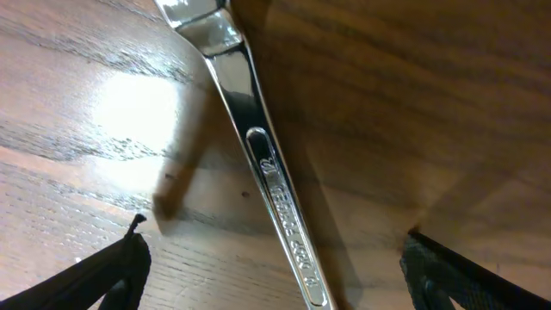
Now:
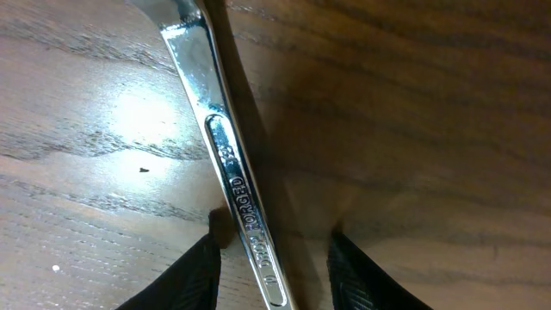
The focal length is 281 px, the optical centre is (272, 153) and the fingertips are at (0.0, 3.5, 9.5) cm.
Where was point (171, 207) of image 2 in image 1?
[193, 212]
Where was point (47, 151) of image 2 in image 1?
[79, 154]
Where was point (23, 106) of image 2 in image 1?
[61, 112]
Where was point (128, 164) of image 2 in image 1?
[154, 169]
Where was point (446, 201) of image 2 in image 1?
[455, 219]
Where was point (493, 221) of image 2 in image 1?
[498, 241]
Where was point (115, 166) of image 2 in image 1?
[142, 171]
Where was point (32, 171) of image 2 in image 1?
[63, 171]
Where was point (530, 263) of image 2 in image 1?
[530, 280]
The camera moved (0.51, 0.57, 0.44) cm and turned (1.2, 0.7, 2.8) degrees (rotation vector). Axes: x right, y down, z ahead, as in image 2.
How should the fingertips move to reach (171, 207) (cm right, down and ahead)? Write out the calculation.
Match in image 1: (193, 212)
Lens distortion: small
Without the rotation = (193, 212) rotated by (-1.2, -0.7, -2.8) degrees = (192, 222)
Disparity in x = 192 - 171 = 21 px
Pixels from centre = 192 - 272 = -80 px
Depth = (focal length * move right - pixels from centre * move ahead) / disparity = (281 * 0.51 - (-80) * 0.44) / 21 = (143.31 - (-35.2)) / 21 = 178.51 / 21 = 8.5 cm
Right of the camera = (x - centre x) * depth / focal length = (171 - 272) * 8.5 / 281 = -3.1 cm
Down from the camera = (y - centre y) * depth / focal length = (207 - 153) * 8.5 / 281 = 1.6 cm
Offset = (right, down, depth) - fingertips = (-3.1, 1.6, 8.5) - (0.0, 3.5, 9.5) = (-3.1, -1.9, -1.0) cm
Between the fingers? no
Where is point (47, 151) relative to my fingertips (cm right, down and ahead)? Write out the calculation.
Match in image 1: (79, 154)
Lens distortion: small
Without the rotation = (79, 154) rotated by (-1.2, -0.7, -2.8) degrees = (74, 170)
Disparity in x = 74 - 47 = 27 px
Pixels from centre = 74 - 272 = -198 px
Depth = (focal length * move right - pixels from centre * move ahead) / disparity = (281 * 0.51 - (-198) * 0.44) / 27 = (143.31 - (-87.12)) / 27 = 230.43 / 27 = 8.5 cm
Right of the camera = (x - centre x) * depth / focal length = (47 - 272) * 8.5 / 281 = -6.8 cm
Down from the camera = (y - centre y) * depth / focal length = (151 - 153) * 8.5 / 281 = -0.1 cm
Offset = (right, down, depth) - fingertips = (-6.8, -0.1, 8.5) - (0.0, 3.5, 9.5) = (-6.8, -3.6, -1.0) cm
Between the fingers? no
